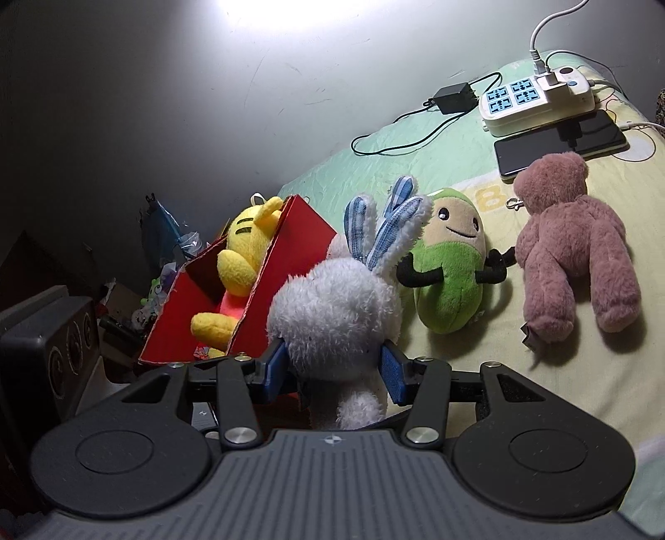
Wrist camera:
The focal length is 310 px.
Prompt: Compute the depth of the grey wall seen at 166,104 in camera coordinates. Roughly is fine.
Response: 26 in

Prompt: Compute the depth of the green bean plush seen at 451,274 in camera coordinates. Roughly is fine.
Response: 9 in

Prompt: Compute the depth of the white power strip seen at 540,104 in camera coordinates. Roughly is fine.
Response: 11 in

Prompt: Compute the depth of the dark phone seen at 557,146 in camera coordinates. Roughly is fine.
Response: 10 in

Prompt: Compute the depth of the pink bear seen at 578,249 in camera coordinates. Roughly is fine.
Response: 7 in

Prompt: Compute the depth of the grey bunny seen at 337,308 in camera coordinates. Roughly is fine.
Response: 5 in

